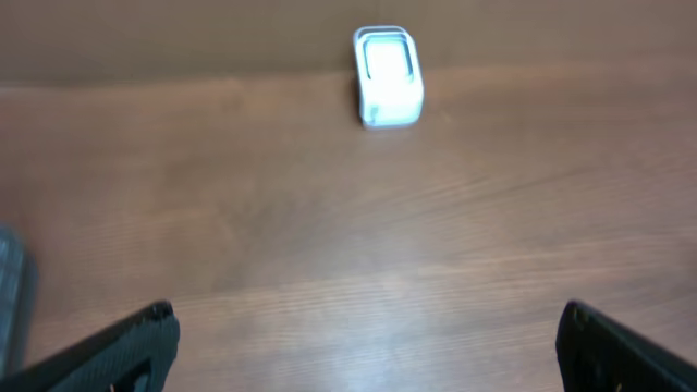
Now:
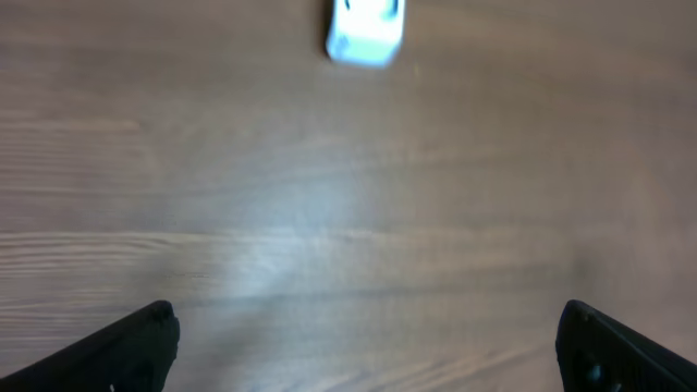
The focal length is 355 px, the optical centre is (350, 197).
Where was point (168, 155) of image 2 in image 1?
[243, 227]
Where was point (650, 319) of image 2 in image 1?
out of view
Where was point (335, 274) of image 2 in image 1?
[412, 313]
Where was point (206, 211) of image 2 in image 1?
[280, 269]
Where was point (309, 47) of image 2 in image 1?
[347, 122]
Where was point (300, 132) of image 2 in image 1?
[352, 189]
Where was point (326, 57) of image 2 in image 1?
[363, 127]
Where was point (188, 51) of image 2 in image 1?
[252, 146]
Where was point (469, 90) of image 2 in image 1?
[504, 125]
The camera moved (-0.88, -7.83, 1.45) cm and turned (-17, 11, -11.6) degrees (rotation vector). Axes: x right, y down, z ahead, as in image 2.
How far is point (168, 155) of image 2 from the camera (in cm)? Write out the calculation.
In image 1: (243, 227)
Lens distortion: small
Corrected for the turn = (243, 227) rotated by (17, -11, 11.6) degrees = (165, 86)
Disparity in y = 86 - 155 = -69 px
Pixels from centre = 86 - 197 = -111 px
Depth = (focal length * move down - pixels from centre * move ahead) / disparity = (355 * (-7.83) - (-111) * 1.45) / (-69) = (-2779.65 - (-160.95)) / (-69) = -2618.7 / (-69) = 38.0 cm
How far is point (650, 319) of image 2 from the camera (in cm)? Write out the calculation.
In image 1: out of view, so can't triangulate
Depth by eye ~ 56.0 cm
